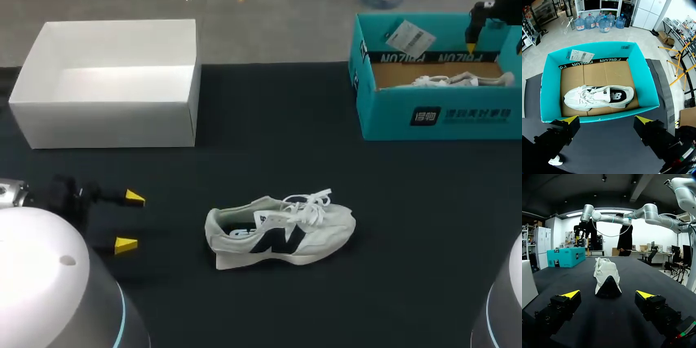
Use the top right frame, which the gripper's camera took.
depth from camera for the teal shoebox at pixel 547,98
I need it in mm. The depth of the teal shoebox at pixel 547,98 is 225 mm.
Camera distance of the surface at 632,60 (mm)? The depth of the surface at 632,60 is 362 mm.
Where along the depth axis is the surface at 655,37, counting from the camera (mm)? The distance between the lens and the surface at 655,37 is 1883 mm.
